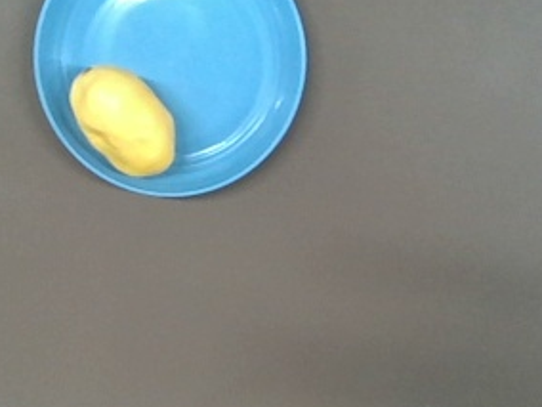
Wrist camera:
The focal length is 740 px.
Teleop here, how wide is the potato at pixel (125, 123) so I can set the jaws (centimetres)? 6.0
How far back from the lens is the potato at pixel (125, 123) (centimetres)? 51.6
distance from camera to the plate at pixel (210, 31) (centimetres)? 55.4
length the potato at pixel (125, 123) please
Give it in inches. 3.6
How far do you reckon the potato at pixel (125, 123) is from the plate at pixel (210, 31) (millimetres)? 103
